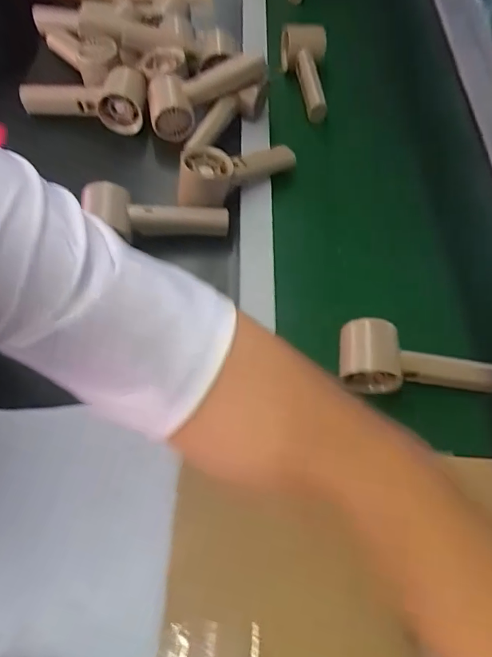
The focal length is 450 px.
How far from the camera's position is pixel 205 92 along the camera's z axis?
0.58 metres

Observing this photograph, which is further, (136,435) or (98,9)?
(98,9)

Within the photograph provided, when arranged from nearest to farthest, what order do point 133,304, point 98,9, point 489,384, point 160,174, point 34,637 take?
1. point 133,304
2. point 34,637
3. point 489,384
4. point 160,174
5. point 98,9

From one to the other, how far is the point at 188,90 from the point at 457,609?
1.958ft

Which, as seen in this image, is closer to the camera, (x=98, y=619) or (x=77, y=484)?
(x=98, y=619)

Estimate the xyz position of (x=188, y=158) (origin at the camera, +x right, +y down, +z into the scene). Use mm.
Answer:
(-63, -188, 500)

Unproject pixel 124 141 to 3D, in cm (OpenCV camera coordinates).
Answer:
(-16.4, -25.4, 61.4)

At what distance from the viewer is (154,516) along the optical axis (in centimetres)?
37.4

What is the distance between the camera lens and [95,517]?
374 mm

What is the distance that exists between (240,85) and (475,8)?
657 mm

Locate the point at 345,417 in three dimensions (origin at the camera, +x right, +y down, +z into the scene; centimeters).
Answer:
(4.8, 4.3, 22.0)

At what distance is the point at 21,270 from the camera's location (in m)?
0.18

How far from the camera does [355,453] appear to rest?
216 mm

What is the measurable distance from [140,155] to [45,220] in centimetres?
48.5

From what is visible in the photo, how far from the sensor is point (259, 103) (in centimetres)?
60.5

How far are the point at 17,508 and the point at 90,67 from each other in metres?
0.54

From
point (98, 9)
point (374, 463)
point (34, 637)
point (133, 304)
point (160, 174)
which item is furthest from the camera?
point (98, 9)

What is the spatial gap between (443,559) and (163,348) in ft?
0.51

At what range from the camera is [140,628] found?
1.130 feet

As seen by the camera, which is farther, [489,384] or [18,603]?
[489,384]

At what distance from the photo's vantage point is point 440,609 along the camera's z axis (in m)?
0.20

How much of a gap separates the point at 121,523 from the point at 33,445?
0.10m

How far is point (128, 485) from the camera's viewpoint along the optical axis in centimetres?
38.2
